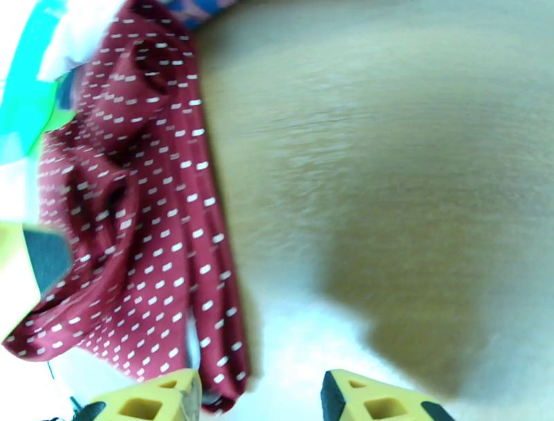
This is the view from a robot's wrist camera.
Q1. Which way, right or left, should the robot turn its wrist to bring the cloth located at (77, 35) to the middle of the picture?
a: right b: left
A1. b: left

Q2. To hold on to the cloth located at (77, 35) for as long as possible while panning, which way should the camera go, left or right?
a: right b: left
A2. b: left

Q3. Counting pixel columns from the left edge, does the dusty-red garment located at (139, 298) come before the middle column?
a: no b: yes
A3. b: yes

